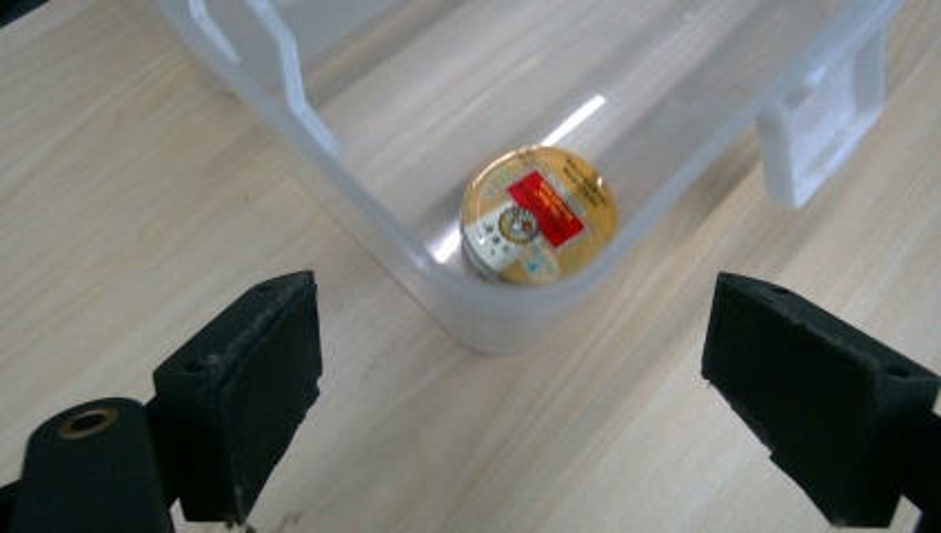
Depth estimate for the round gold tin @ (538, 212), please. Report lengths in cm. 21.4 centimetres
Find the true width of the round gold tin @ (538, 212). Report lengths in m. 0.068 metres
